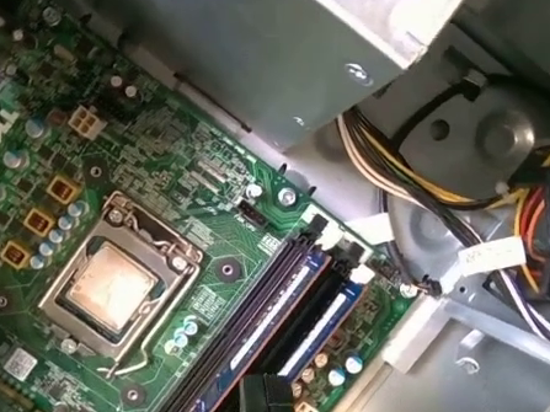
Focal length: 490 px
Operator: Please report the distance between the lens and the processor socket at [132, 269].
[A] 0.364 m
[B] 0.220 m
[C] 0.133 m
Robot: B
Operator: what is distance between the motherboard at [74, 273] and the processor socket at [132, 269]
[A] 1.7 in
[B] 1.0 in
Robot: B
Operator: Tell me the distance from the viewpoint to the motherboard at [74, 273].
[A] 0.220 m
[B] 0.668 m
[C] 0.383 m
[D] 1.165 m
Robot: A
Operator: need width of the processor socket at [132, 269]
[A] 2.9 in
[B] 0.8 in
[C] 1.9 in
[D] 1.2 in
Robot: C
